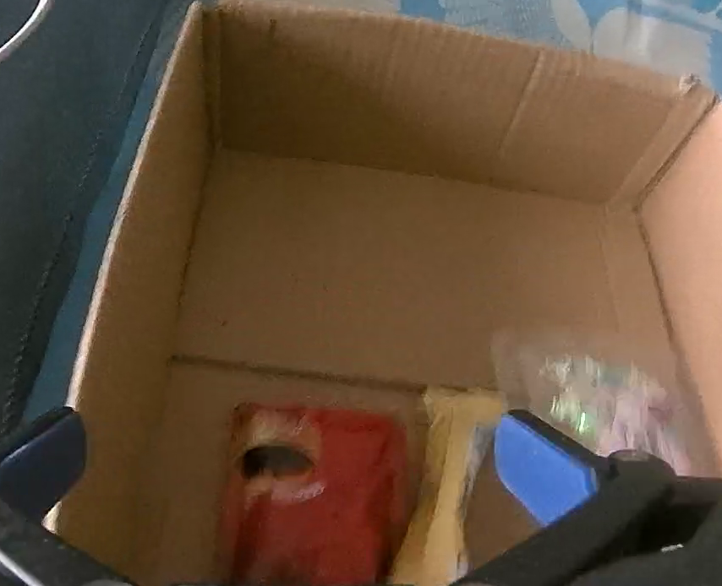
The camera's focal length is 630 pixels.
From the camera's point of view, is the open cardboard box at [397, 94] or the yellow packet at [451, 483] farther away?
A) the yellow packet
B) the open cardboard box
B
Camera-to-spot at pixel [401, 242] range?
A) 6.2 in
B) 2.9 in
C) 13.2 in
D) 1.4 in
C
Judge whether the red pouch at [312, 483] lies more than 20 in away from the camera.
A) No
B) Yes
A
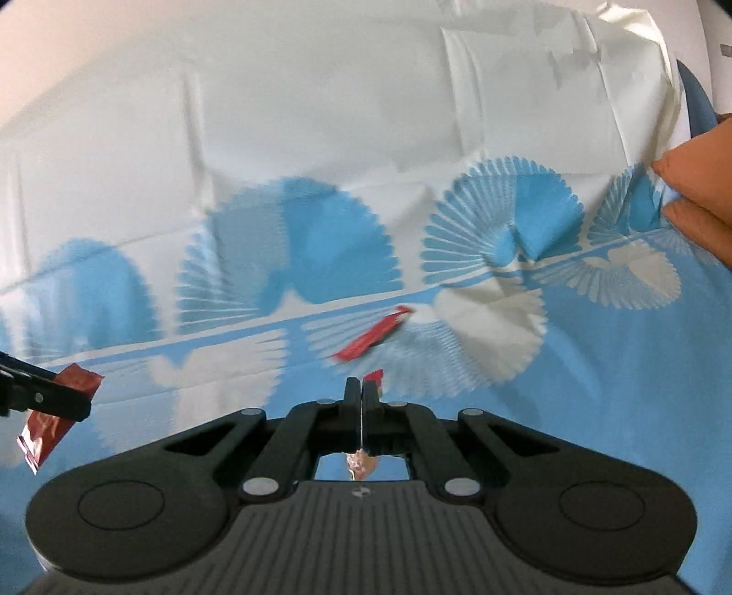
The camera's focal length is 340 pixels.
From the camera's point of view, is the spot at pixel [449, 459] or the spot at pixel [374, 301] farther away?
A) the spot at pixel [449, 459]
B) the spot at pixel [374, 301]
B
Camera-to-slim red stick packet at [373, 338] range?
A) 14.1 in
B) 6.6 in
A
Judge whether the spot at pixel [321, 60] lies more than 20 in away from the camera.
A) No
B) Yes
A
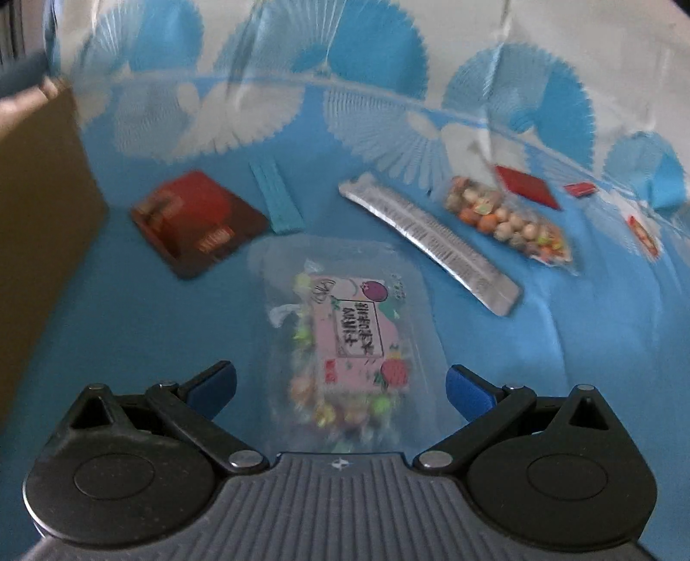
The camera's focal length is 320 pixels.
From the camera's point of view, is the spot at pixel [425, 225] or the pink label at [345, 332] farther away?
A) the pink label at [345, 332]
B) the spot at pixel [425, 225]
B
Camera-to-spot at pixel [453, 359] range?
A) 7.0 in
B) 18.4 in
C) 11.3 in
A
Judge whether the spot at pixel [120, 141] lies more than 7 in away from the camera.
A) Yes
B) No
A
